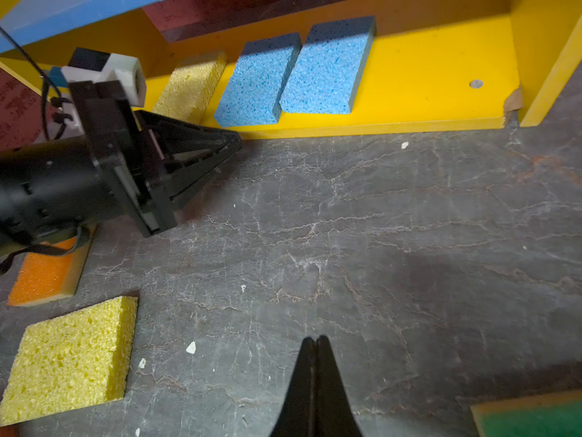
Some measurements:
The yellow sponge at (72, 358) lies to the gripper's left.
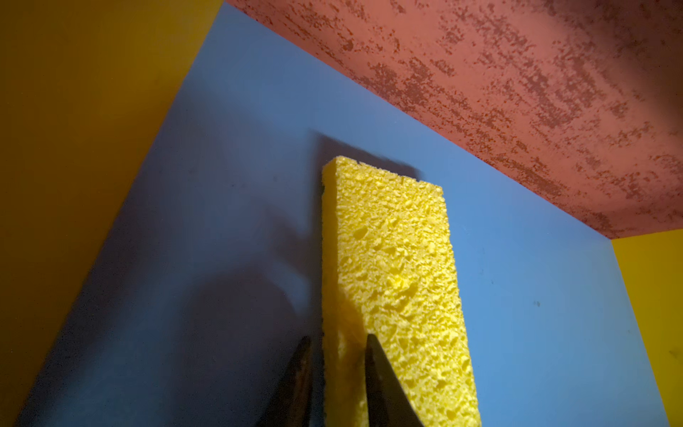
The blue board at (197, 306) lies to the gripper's left.
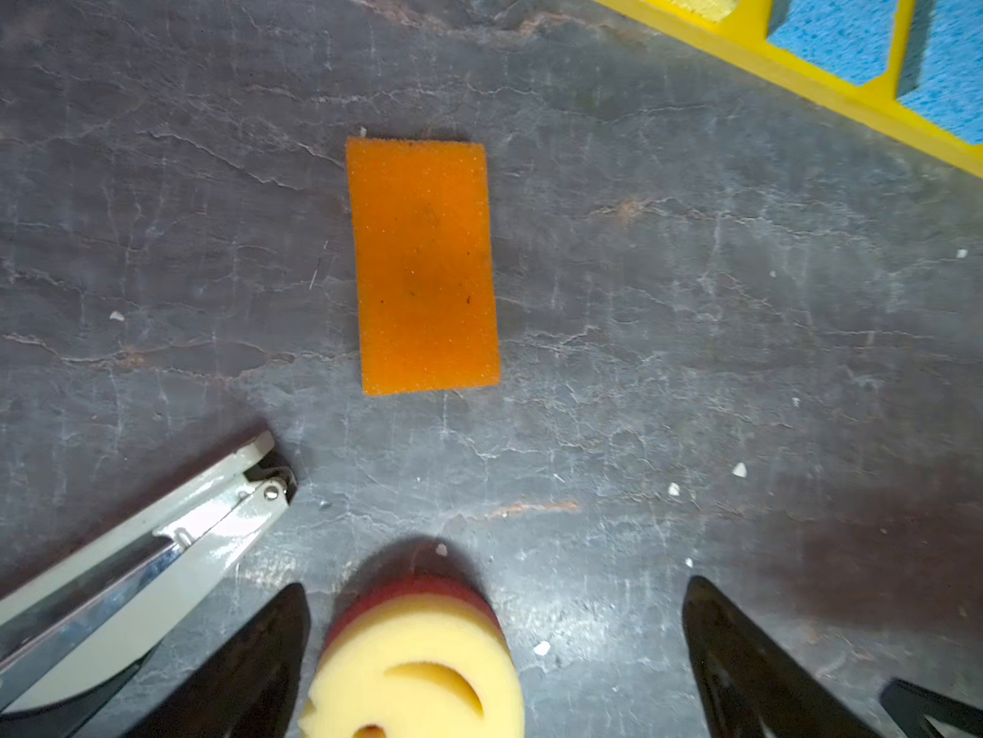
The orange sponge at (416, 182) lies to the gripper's left.
